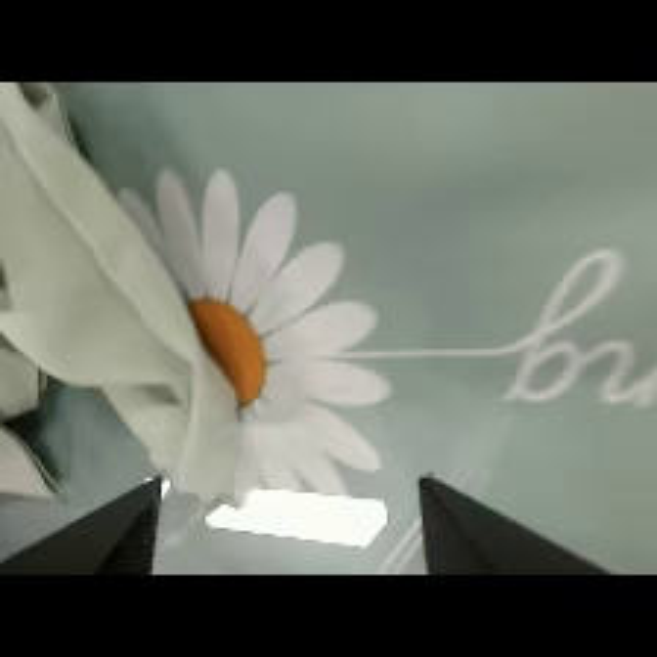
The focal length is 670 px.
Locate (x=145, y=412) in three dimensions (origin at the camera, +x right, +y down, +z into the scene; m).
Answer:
(-0.052, 0.018, 0.250)

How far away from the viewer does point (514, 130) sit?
6.14 inches

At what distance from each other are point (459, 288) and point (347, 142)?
0.161 feet

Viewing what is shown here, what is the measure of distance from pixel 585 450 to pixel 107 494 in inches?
8.08

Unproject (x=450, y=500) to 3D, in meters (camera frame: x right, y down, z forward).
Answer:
(0.043, 0.035, 0.176)

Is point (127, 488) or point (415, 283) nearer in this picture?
point (415, 283)

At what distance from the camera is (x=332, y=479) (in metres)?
0.225

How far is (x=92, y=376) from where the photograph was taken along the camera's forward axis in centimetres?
24.3

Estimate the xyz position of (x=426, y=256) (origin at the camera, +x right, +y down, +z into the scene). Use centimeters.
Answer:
(3.8, -2.9, 17.9)

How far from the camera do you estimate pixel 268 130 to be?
19.1cm

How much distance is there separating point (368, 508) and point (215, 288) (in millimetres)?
88

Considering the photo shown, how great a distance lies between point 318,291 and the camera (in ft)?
0.660

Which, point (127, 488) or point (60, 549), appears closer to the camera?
point (60, 549)

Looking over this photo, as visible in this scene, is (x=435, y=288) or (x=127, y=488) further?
(x=127, y=488)

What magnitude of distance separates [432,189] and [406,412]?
0.065m

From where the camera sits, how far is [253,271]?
0.211 m

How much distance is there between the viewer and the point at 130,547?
16.6 centimetres

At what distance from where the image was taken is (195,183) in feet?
0.693

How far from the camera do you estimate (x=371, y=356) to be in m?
0.199

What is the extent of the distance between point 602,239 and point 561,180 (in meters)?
0.016

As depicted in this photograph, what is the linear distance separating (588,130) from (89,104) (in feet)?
0.506
